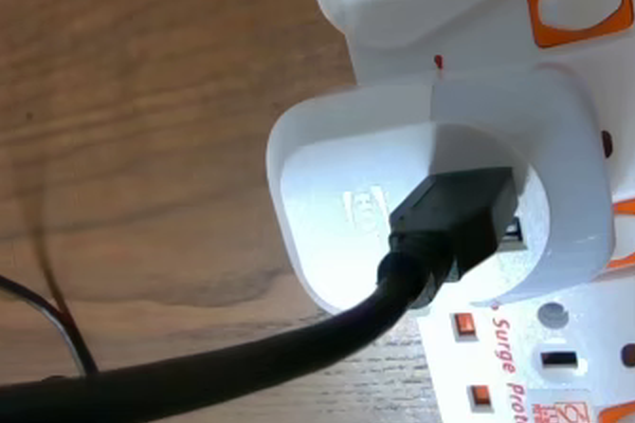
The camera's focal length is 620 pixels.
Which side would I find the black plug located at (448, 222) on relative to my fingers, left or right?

Right

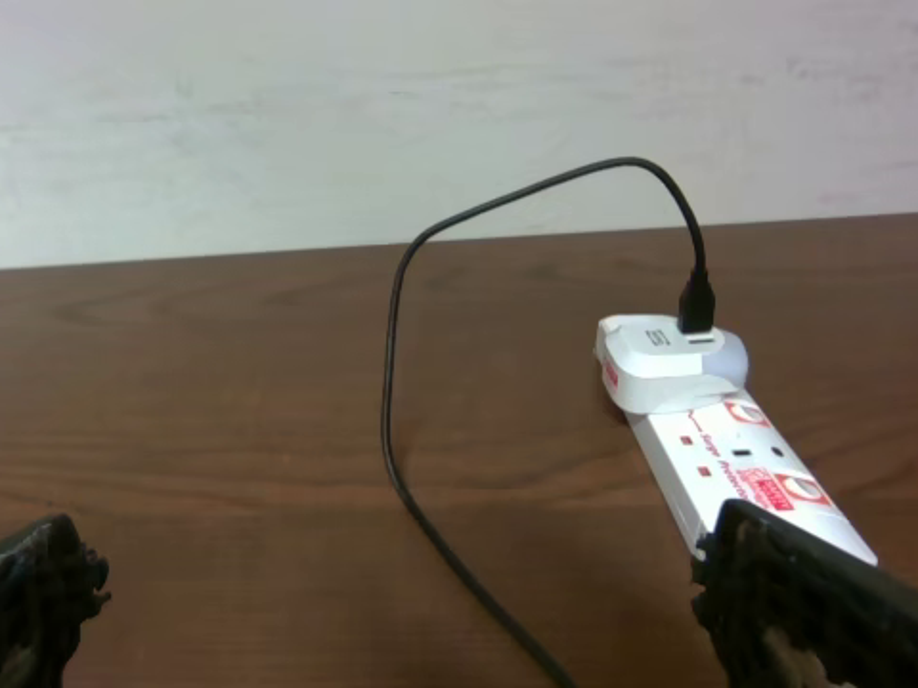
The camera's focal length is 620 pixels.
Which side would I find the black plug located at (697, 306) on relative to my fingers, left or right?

Right

